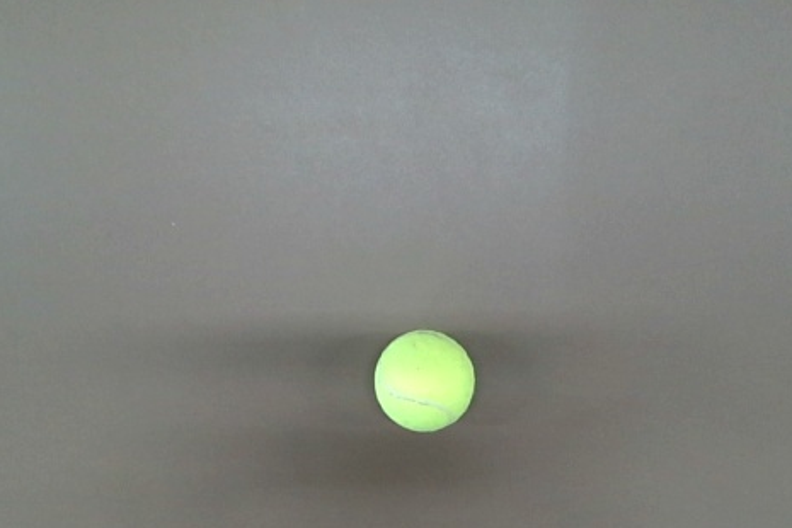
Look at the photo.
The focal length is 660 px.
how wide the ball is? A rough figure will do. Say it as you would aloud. Seven centimetres.
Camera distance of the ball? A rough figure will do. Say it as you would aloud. Forty-one centimetres.
